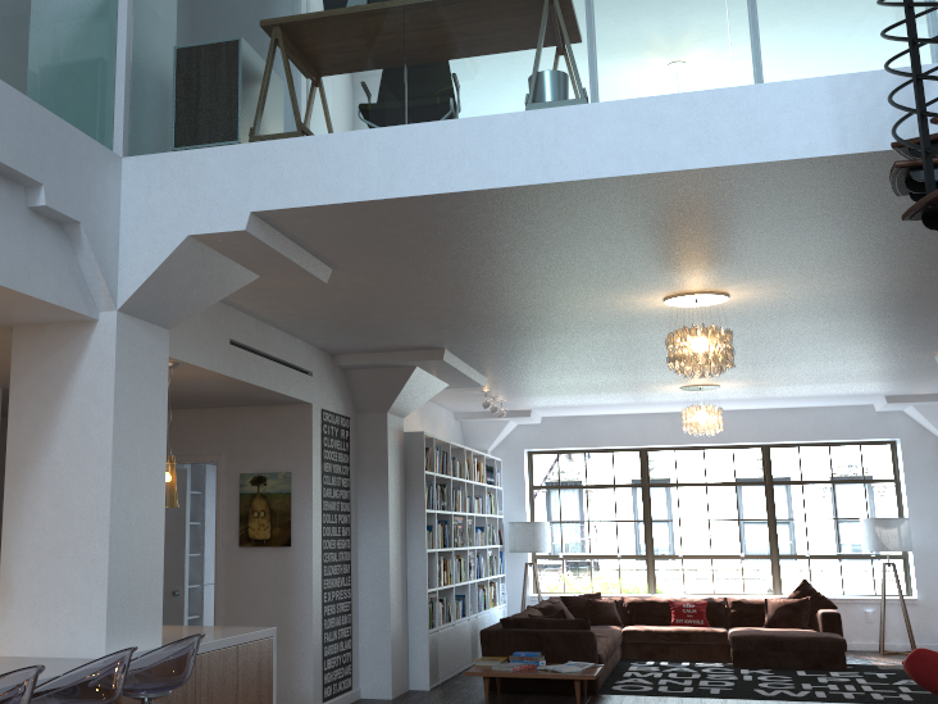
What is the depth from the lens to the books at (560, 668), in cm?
981.0
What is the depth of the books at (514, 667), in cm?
993.5
